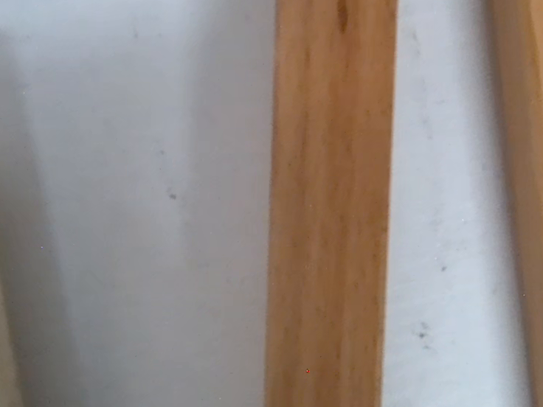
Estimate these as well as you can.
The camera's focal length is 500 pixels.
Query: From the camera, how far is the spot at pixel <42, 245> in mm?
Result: 94
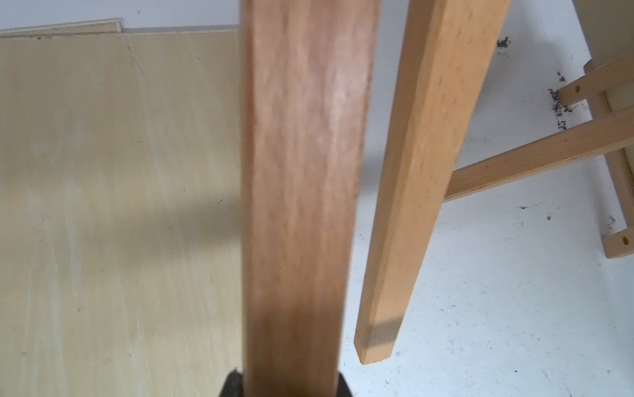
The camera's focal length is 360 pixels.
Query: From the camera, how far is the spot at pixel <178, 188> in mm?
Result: 291
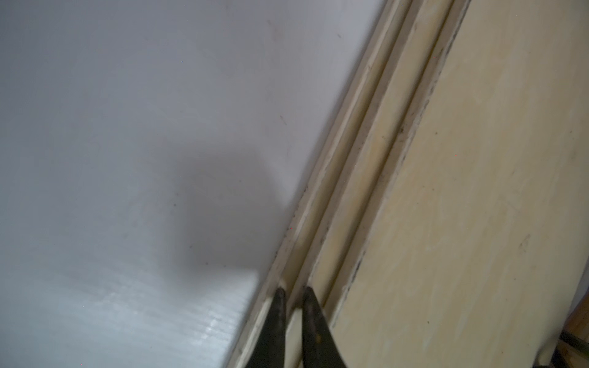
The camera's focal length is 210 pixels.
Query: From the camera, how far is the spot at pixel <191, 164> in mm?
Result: 86
